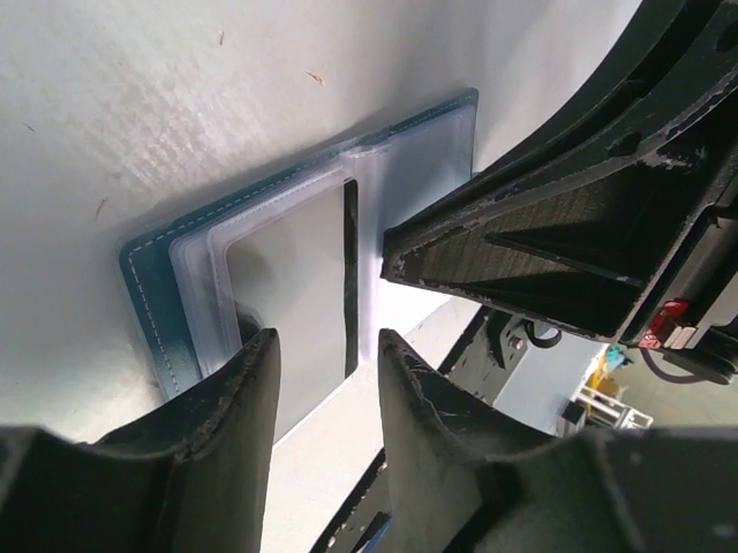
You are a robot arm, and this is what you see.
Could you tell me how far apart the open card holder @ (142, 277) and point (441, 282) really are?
9.9 centimeters
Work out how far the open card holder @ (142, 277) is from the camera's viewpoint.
12.2 centimeters
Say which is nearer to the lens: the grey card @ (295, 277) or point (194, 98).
point (194, 98)
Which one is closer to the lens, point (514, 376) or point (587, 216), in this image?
point (587, 216)
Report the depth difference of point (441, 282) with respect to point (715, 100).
4.5 centimeters
